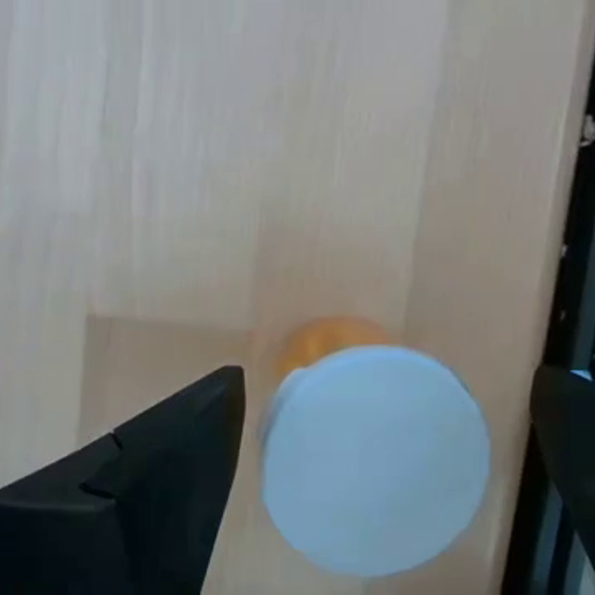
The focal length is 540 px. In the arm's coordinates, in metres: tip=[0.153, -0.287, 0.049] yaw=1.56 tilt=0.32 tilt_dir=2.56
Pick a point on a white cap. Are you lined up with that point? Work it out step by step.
White cap: pixel (374, 430)
Spot straight below the gripper: (386, 396)
Offset right in the image: about -0.006 m
Offset up in the image: about -0.004 m
Image right, in the arm's axes = (cos(yaw), sin(yaw)) = (cos(1.56), sin(1.56)) = (0.011, 1.000)
Image up, in the arm's axes = (-sin(yaw), cos(yaw)) = (-1.000, 0.011)
Move = offset right * image right + offset up * image up = -0.006 * (0.011, 1.000) + (-0.004) * (-1.000, 0.011) = (0.004, -0.006) m
Target = tip + move = (0.153, -0.287) + (0.004, -0.006) = (0.157, -0.293) m
Length of the move = sqrt(0.004^2 + (-0.006)^2) = 0.007 m
Lined up (within 0.02 m)? 0.007 < 0.02, so yes
